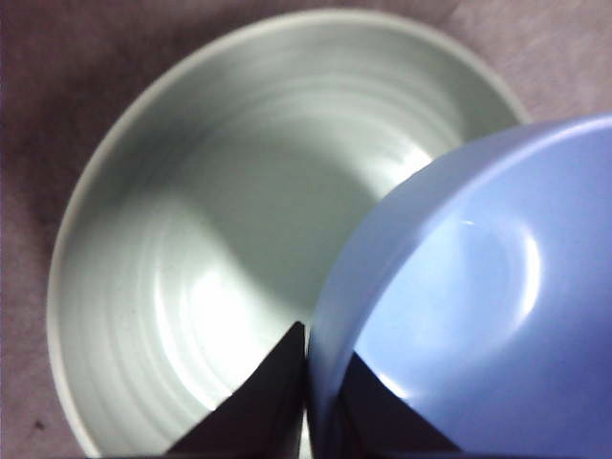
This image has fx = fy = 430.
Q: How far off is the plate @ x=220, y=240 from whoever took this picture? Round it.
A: 6 in, roughly.
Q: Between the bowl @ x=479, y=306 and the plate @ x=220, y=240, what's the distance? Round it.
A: 4 in or so.
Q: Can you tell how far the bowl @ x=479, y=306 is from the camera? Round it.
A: The bowl @ x=479, y=306 sits about 6 in away.
